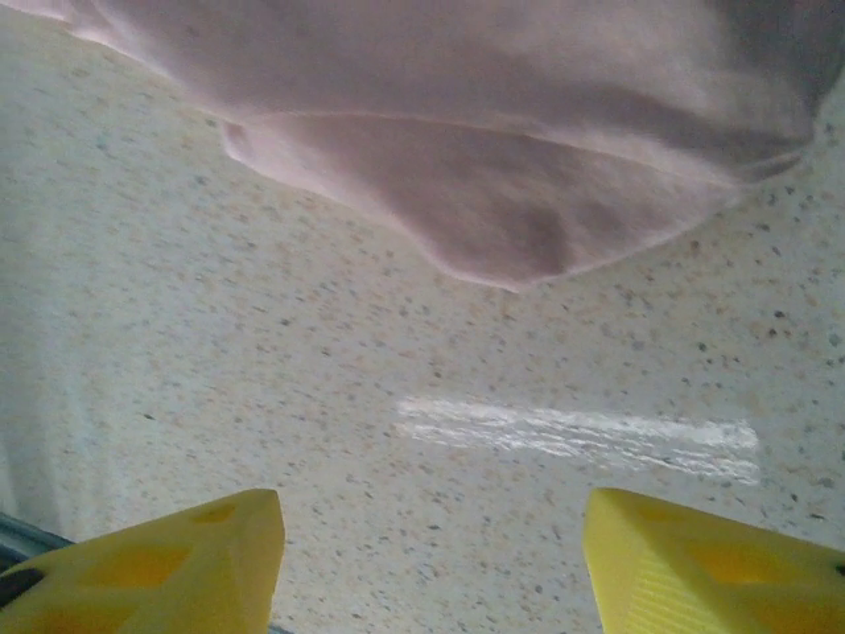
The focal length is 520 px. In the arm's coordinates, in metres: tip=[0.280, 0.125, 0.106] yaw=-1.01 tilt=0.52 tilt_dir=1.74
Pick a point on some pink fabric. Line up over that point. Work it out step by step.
Pink fabric: at (538, 139)
Going straight down, the gripper lands at: (561, 359)
Gap right in the picture ≈ -0.010 m
Gap up in the picture ≈ 0.070 m
Picture right, in the arm's axes = (cos(yaw), sin(yaw)) = (cos(-1.01), sin(-1.01)) = (0.532, -0.847)
Picture up, in the arm's axes = (-sin(yaw), cos(yaw)) = (0.847, 0.532)
Move = gap right * picture right + gap up * picture up = -0.010 * (0.532, -0.847) + 0.070 * (0.847, 0.532) = (0.054, 0.046) m
Target = tip + move = (0.280, 0.125) + (0.054, 0.046) = (0.334, 0.171) m
Length of the move = sqrt(0.054^2 + 0.046^2) = 0.071 m
Lined up before the move (within 0.02 m)? 0.071 >= 0.02, so no
